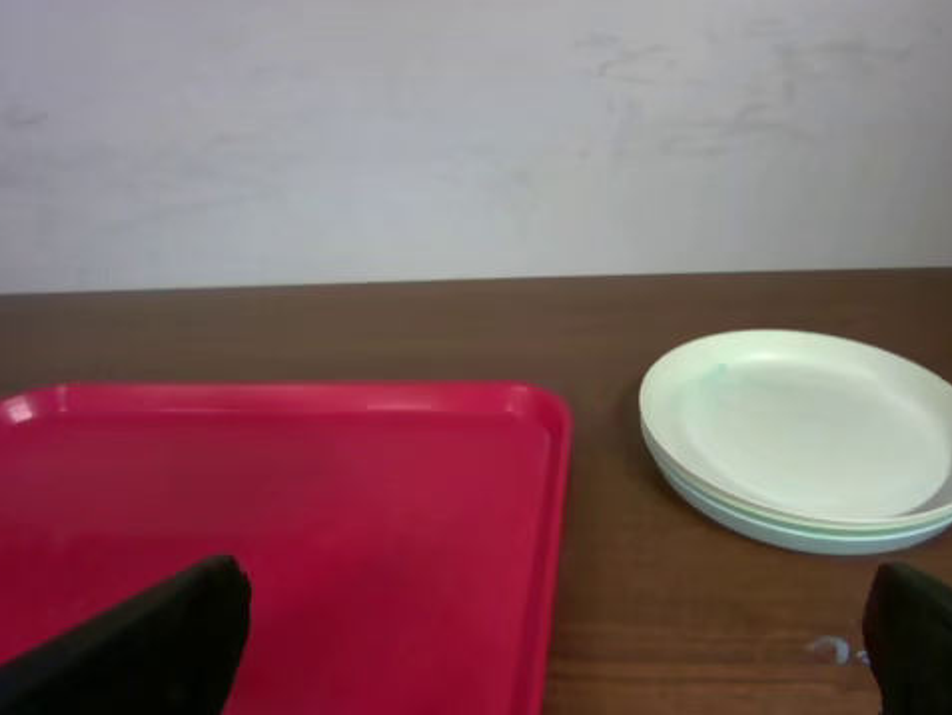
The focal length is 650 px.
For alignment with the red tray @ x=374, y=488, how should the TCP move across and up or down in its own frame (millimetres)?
left 104, down 154
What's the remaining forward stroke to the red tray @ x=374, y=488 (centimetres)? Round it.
23
